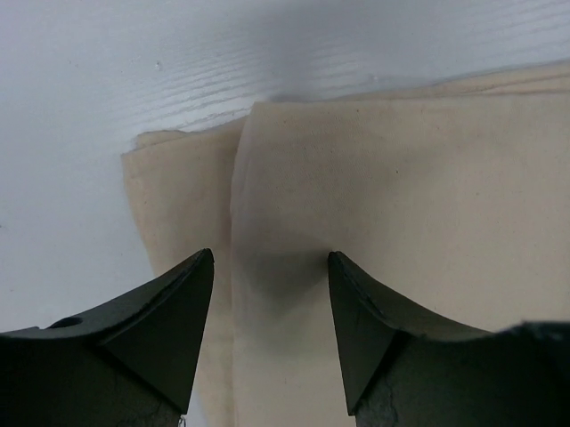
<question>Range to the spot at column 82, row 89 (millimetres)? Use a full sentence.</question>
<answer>The depth at the spot at column 82, row 89 is 148 millimetres.</answer>
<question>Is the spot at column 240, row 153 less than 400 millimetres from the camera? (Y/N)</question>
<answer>Y</answer>
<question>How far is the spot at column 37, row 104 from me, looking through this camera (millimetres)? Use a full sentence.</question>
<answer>From where the picture was taken, the spot at column 37, row 104 is about 150 millimetres away.</answer>
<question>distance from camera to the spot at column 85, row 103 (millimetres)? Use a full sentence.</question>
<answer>By my estimate, the spot at column 85, row 103 is 150 millimetres from the camera.</answer>
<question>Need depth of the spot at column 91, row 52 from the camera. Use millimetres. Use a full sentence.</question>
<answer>The spot at column 91, row 52 has a depth from the camera of 143 millimetres.</answer>
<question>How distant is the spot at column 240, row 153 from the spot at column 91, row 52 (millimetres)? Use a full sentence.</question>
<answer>The real-world distance between the spot at column 91, row 52 and the spot at column 240, row 153 is approximately 73 millimetres.</answer>
